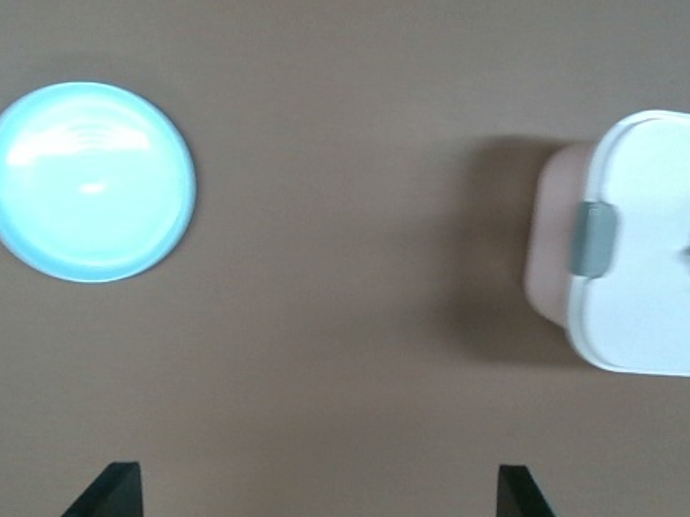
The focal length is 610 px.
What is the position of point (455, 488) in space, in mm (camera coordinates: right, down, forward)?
(130, 270, 698)

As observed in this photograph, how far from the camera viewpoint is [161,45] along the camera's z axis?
580mm

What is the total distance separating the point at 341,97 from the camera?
616mm

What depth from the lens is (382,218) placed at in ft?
2.099

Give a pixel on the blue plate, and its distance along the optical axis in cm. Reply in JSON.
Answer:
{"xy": [86, 181], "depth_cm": 57.9}

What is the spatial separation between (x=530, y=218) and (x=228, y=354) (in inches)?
14.20

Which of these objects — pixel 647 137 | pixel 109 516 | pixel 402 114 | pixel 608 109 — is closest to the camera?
pixel 109 516

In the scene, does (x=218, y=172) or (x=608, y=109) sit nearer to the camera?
(x=218, y=172)

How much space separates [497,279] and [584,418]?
212 mm

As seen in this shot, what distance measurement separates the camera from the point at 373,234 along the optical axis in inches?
25.21

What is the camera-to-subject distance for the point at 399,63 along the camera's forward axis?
2.042ft

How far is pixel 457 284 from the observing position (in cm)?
66.5

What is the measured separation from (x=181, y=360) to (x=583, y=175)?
1.410ft

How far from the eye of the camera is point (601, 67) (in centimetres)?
66.3

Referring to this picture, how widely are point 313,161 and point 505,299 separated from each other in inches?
10.40

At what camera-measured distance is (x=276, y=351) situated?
0.637m

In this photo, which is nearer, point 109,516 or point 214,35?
point 109,516

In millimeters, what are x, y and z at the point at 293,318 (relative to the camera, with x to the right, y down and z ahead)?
(-54, 63, 637)
